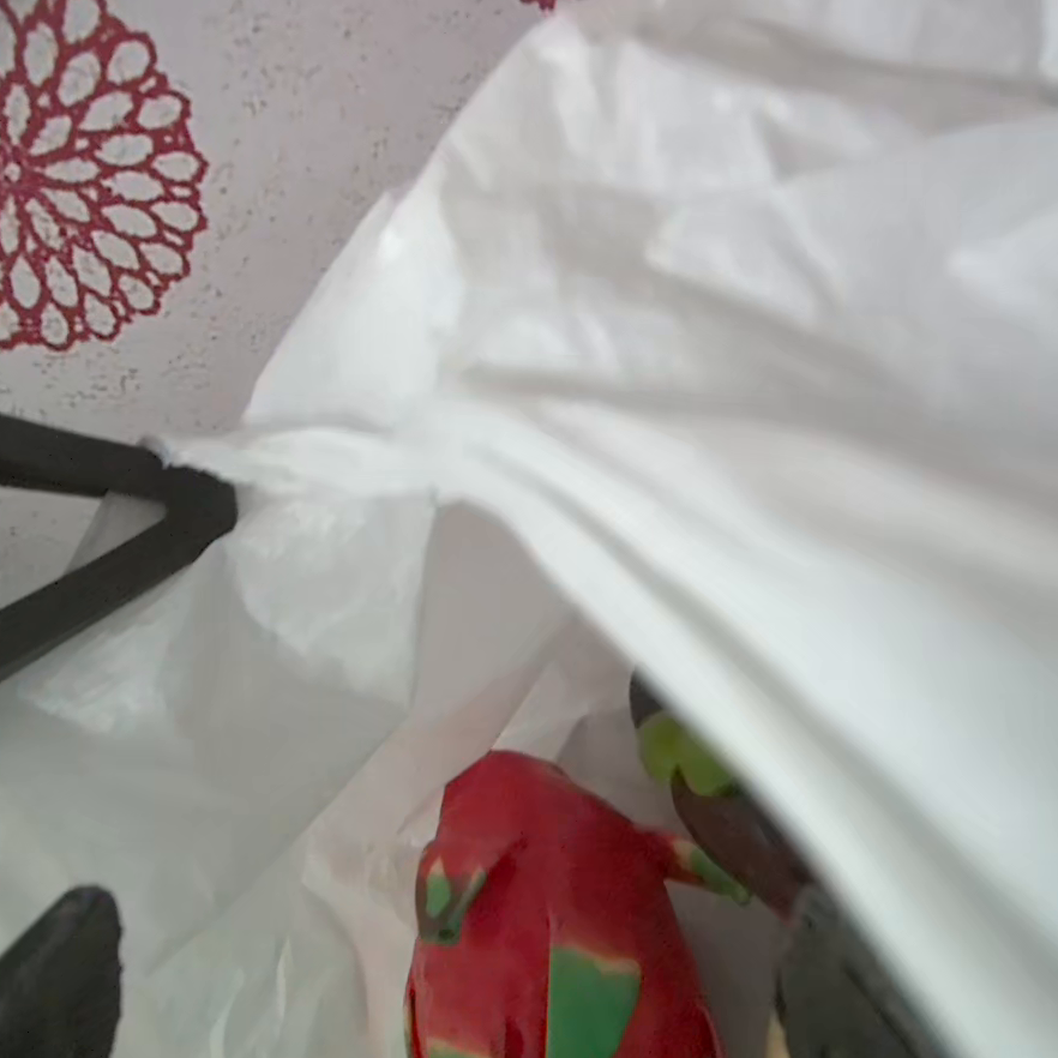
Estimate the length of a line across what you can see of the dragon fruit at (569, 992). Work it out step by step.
Physical size ≈ 8.7 cm
Opposite edges: (408, 977), (708, 1005)
Size in the image = √((708 − 408)² + (1005 − 977)²) = 301 px
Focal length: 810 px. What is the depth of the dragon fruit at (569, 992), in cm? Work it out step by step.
Depth = focal length × physical size / size in the image = 810 × 8.7 / 301 = 23.4 cm
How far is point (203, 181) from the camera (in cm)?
48.2
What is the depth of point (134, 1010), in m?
0.22
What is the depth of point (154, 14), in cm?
43.1
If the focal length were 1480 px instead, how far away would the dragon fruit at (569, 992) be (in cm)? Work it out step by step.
Depth = focal length × physical size / size in the image = 1480 × 8.7 / 301 = 42.8 cm
